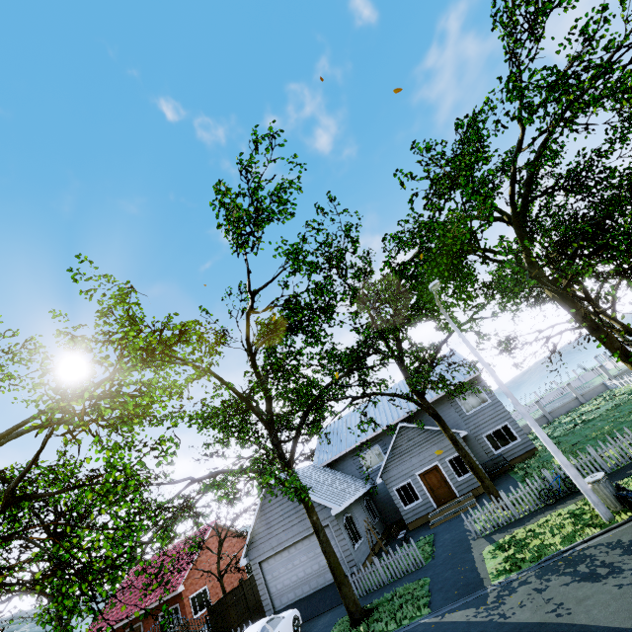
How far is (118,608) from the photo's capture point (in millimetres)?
25531

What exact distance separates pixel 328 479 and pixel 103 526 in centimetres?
1773

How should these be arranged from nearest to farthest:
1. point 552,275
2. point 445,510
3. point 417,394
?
point 552,275 → point 417,394 → point 445,510

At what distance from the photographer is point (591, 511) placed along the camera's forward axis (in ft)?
34.5

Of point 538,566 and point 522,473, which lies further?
point 522,473

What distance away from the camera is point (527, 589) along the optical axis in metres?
8.70

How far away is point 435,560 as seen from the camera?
13.8 metres

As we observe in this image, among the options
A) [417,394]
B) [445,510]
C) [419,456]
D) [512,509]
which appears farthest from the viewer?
[419,456]

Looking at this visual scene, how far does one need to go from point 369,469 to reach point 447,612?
15.6 m

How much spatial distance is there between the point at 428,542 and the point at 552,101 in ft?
62.6

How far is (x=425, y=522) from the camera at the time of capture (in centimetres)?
2036

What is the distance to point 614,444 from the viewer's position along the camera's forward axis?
42.2 feet

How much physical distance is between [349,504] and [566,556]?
11.9m

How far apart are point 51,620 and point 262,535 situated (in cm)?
1147

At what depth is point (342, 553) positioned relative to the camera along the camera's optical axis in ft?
55.5

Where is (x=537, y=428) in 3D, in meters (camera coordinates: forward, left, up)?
(10.84, -7.61, -3.85)

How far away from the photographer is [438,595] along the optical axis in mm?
10906

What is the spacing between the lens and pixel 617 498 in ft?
32.0

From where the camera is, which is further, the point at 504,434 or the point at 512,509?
the point at 504,434

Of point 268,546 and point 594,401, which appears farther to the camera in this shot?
point 594,401

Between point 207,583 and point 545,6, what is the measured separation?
125 ft

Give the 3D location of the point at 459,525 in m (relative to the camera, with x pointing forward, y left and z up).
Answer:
(16.09, -7.32, -10.69)

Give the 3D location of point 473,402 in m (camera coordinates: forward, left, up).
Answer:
(23.80, -11.86, -6.51)
